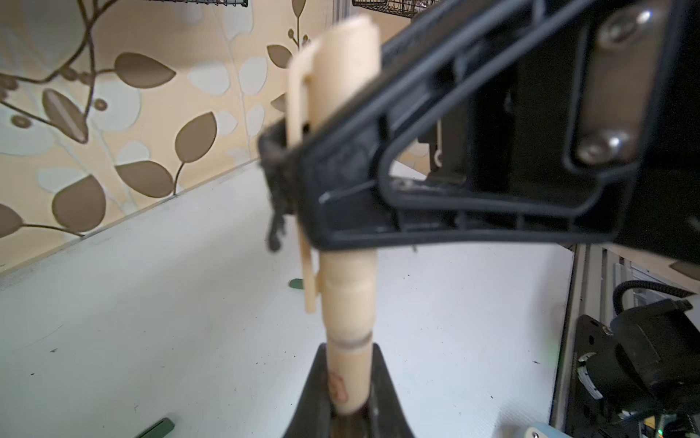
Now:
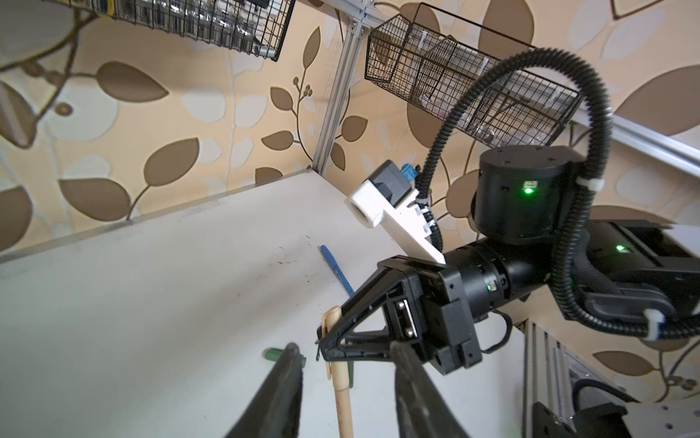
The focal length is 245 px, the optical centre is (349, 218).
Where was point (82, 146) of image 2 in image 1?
[122, 135]
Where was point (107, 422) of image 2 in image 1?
[175, 333]
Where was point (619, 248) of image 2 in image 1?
moved
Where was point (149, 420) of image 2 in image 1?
[203, 332]
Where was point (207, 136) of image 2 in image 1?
[220, 109]
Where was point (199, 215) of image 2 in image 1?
[229, 182]
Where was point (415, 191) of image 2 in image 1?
moved
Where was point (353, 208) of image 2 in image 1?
moved
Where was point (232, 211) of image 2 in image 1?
[256, 174]
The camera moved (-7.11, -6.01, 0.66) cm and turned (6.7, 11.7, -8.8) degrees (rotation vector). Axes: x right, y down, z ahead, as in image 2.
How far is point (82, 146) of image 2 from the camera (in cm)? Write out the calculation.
In image 1: (122, 135)
Lens distortion: small
Without the rotation = (122, 135) rotated by (-6.7, -11.7, 8.8) degrees = (39, 106)
Shift in x = 39 − 82 = -43 px
Pixels from centre = 39 − 349 = -310 px
Depth = (focal length × move right − pixels from centre × move ahead) / shift = (245 × (-7.11) − (-310) × 0.66) / (-43) = (-1741.95 − (-204.6)) / (-43) = -1537.35 / (-43) = 35.8 cm
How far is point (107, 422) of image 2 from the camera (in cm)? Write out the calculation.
In image 1: (175, 333)
Lens distortion: small, but non-square pixels can throw off triangulation
Estimated depth ≈ 25.6 cm
